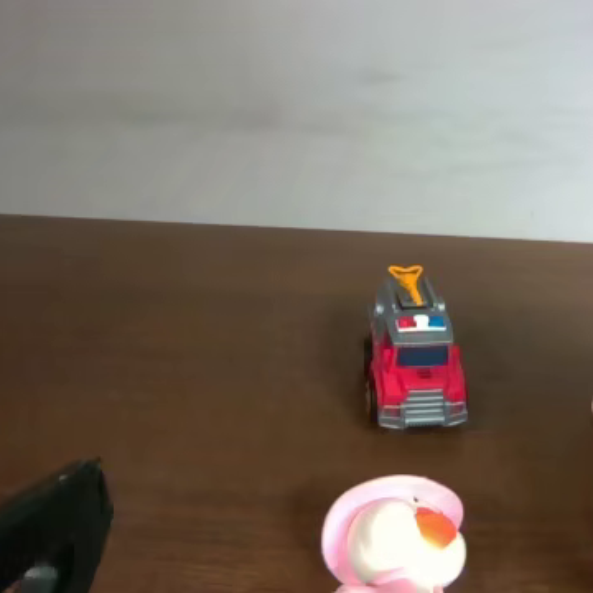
Query: Depth reading at the red toy truck at <414, 369> in inches? Number only.
Result: 13.2
Query: Quick question, how long is the red toy truck at <414, 369> in inches? Number only.
Result: 4.3
